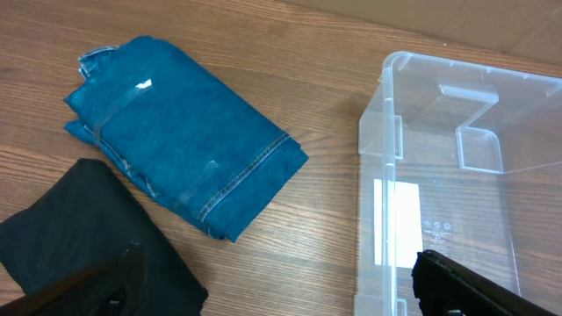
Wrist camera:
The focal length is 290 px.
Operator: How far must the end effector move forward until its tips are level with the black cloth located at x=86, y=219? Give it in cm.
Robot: 19.5
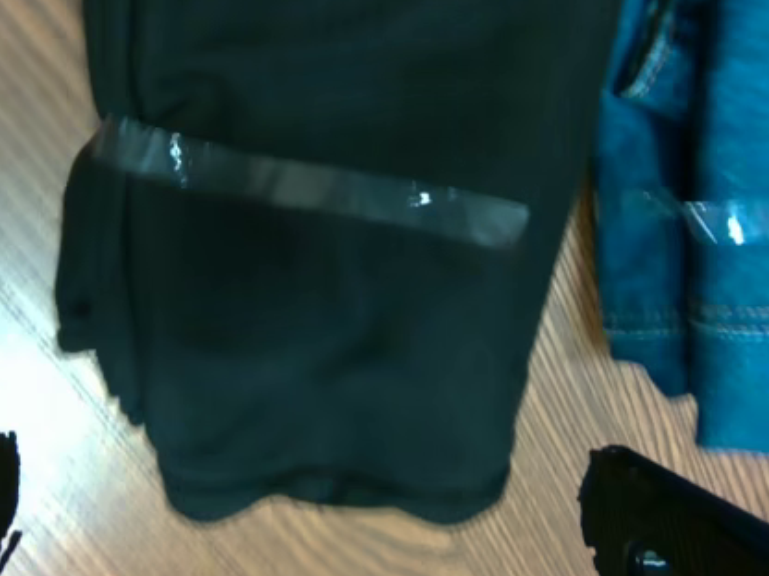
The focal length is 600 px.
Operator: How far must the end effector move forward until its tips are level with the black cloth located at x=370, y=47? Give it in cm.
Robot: 10.0
